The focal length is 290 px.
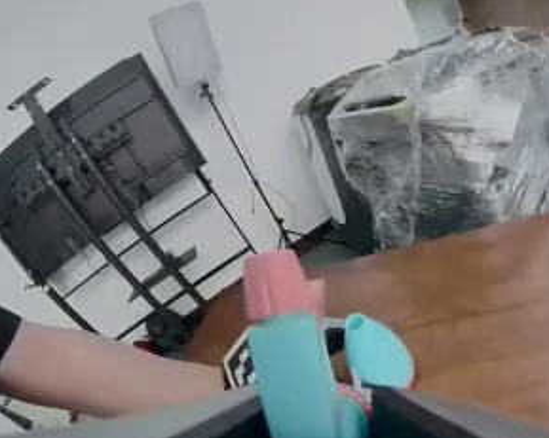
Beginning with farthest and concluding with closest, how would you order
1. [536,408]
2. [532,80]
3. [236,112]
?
[236,112], [532,80], [536,408]

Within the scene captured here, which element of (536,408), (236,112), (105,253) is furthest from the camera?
(236,112)

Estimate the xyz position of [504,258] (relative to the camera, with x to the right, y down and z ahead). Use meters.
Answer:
(0.400, 0.066, 0.401)

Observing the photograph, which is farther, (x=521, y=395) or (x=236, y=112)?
(x=236, y=112)

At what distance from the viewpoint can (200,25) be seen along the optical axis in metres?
1.298

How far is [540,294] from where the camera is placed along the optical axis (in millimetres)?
307

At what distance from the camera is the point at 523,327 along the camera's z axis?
0.289 m

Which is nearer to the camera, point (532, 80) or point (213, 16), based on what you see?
point (532, 80)

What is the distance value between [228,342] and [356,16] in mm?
2195

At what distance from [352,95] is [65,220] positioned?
56.78 inches

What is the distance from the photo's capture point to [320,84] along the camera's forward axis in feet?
5.854

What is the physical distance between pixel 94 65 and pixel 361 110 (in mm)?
1410

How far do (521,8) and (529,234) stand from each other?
505.5cm

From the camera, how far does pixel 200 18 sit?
4.206ft

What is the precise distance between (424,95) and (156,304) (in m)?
1.608

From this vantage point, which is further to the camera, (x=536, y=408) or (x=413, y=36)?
(x=413, y=36)

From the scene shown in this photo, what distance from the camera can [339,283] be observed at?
58.8 cm

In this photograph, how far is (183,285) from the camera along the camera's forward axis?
1564 millimetres

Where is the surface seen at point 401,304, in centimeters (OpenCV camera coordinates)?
(21.9, 14.9, 45.3)

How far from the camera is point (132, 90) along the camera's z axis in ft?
4.432

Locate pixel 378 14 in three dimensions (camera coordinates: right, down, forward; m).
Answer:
(0.723, -1.582, 1.853)

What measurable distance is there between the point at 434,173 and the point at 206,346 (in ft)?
2.229

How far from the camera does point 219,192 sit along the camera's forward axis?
66.35 inches
